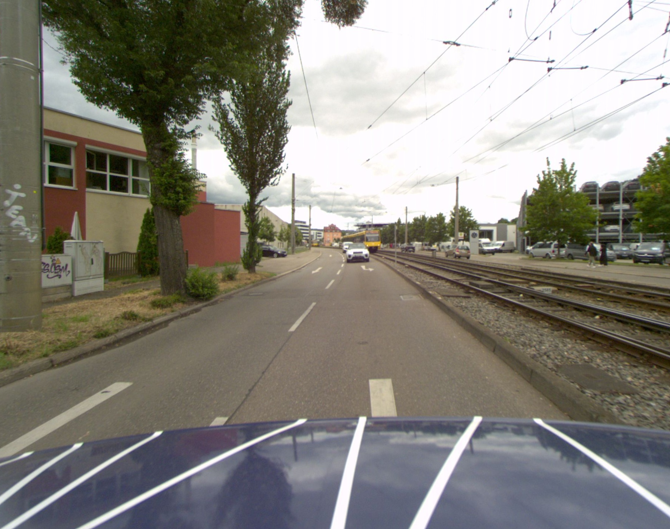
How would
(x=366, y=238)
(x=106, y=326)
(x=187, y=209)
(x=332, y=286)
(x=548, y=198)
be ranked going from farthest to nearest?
(x=366, y=238) > (x=548, y=198) > (x=332, y=286) > (x=187, y=209) > (x=106, y=326)

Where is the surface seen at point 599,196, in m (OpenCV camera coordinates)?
(34.24, -8.68, 40.87)

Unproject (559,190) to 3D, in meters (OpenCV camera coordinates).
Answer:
(22.95, -7.55, 32.62)

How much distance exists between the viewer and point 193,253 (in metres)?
20.3

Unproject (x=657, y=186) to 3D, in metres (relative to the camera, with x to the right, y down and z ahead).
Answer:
(20.66, -4.94, 19.93)

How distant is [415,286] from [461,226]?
45.2m

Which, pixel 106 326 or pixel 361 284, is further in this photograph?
pixel 361 284

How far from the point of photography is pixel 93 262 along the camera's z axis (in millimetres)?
11132

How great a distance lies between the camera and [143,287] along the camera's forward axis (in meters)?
13.5

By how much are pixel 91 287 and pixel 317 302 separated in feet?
22.9

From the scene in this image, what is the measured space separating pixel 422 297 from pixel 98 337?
7667 mm

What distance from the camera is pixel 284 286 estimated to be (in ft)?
48.6

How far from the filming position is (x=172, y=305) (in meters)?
8.74

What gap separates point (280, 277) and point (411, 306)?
10.3 m

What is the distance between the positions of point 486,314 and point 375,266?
53.0 feet

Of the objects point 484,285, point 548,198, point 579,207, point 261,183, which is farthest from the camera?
point 548,198

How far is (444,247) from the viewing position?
6919 centimetres

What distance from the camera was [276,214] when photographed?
6821 cm

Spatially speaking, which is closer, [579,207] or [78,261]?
[78,261]

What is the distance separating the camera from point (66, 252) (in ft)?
33.6

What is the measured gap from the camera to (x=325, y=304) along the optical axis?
9.79 meters

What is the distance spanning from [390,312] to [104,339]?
5689 millimetres
